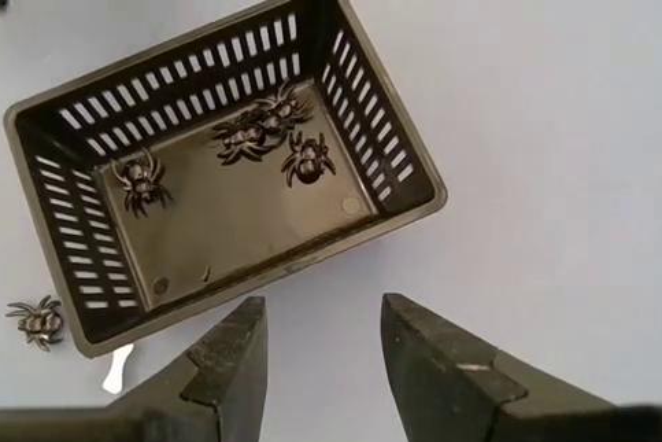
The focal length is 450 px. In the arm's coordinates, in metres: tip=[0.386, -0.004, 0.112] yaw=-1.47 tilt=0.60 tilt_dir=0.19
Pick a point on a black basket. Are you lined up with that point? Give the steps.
Black basket: pixel (151, 261)
Spot straight below the gripper: (315, 339)
Offset right in the picture ~ -0.083 m
Offset up in the picture ~ 0.039 m
Picture right, in the arm's axes = (cos(yaw), sin(yaw)) = (cos(-1.47), sin(-1.47)) = (0.101, -0.995)
Picture up, in the arm's axes = (-sin(yaw), cos(yaw)) = (0.995, 0.101)
Move = offset right * picture right + offset up * picture up = -0.083 * (0.101, -0.995) + 0.039 * (0.995, 0.101) = (0.030, 0.087) m
Goal = tip + move = (0.386, -0.004) + (0.030, 0.087) = (0.416, 0.083) m
Length of the move = sqrt(0.030**2 + 0.087**2) = 0.092 m
Lined up (within 0.02 m)? 0.092 >= 0.02, so no
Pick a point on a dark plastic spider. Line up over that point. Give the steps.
Dark plastic spider: pixel (306, 164)
Spot straight below the gripper: (315, 339)
Offset right in the picture ~ -0.003 m
Offset up in the picture ~ 0.088 m
Picture right, in the arm's axes = (cos(yaw), sin(yaw)) = (cos(-1.47), sin(-1.47)) = (0.101, -0.995)
Picture up, in the arm's axes = (-sin(yaw), cos(yaw)) = (0.995, 0.101)
Move = offset right * picture right + offset up * picture up = -0.003 * (0.101, -0.995) + 0.088 * (0.995, 0.101) = (0.087, 0.012) m
Goal = tip + move = (0.386, -0.004) + (0.087, 0.012) = (0.473, 0.008) m
Length of the move = sqrt(0.087**2 + 0.012**2) = 0.088 m
Lined up to begin with (within 0.02 m)? 0.088 >= 0.02, so no
